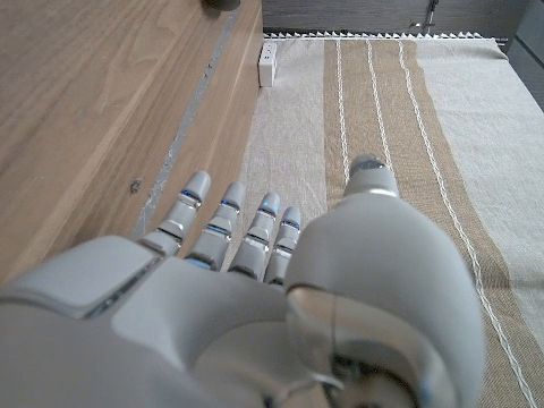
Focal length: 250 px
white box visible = Y
